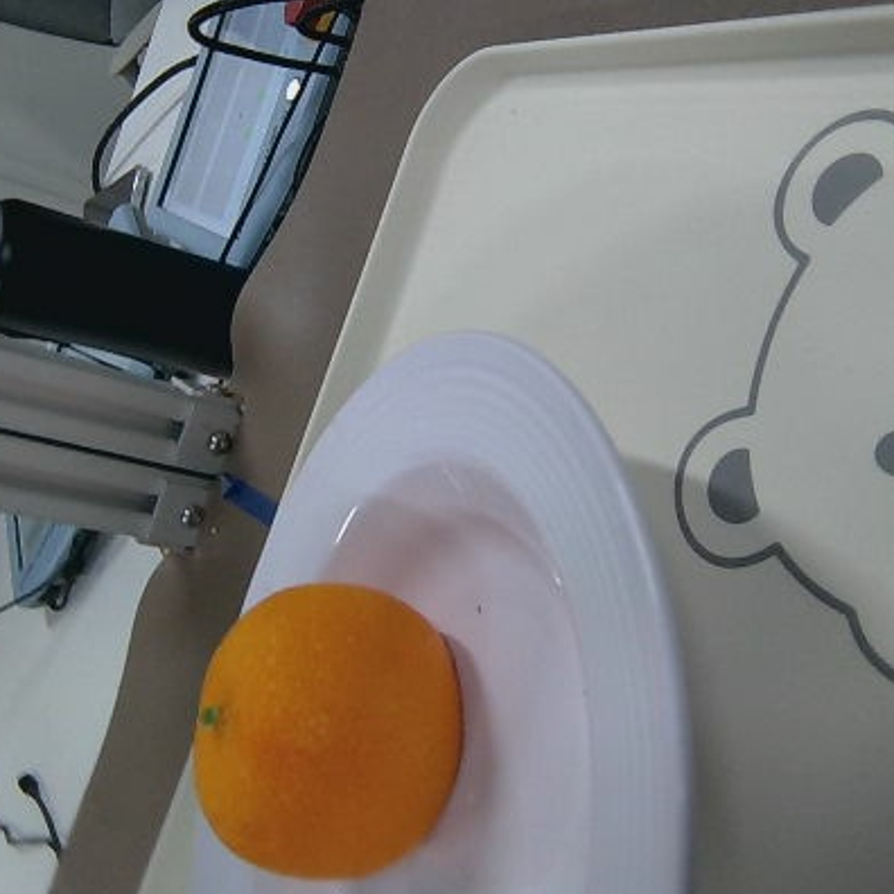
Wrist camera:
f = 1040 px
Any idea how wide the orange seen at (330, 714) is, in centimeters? Maybe 5.8 centimeters.
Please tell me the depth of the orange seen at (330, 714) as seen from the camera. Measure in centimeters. Looks like 22.0 centimeters.
